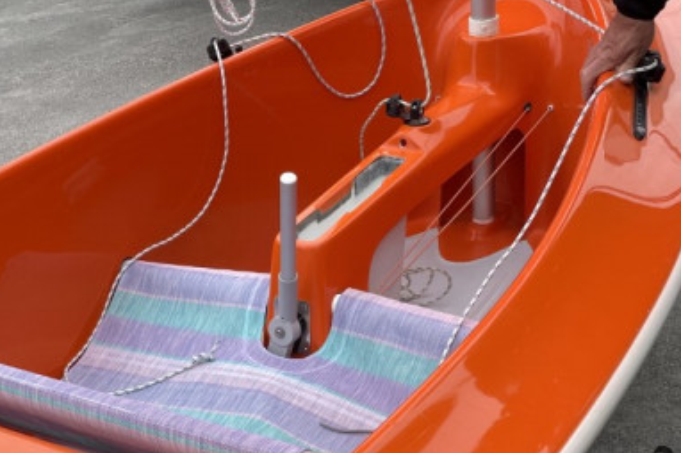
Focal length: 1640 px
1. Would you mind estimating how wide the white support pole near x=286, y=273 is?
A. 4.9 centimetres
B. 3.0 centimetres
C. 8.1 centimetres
B
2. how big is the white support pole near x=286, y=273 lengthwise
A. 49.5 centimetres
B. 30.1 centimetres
B
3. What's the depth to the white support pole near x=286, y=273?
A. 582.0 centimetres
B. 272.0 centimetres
B
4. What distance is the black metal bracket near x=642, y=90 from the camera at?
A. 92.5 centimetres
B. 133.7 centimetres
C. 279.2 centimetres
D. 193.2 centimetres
C
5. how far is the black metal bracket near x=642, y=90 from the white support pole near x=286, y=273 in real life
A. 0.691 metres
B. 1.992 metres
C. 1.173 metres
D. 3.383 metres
A
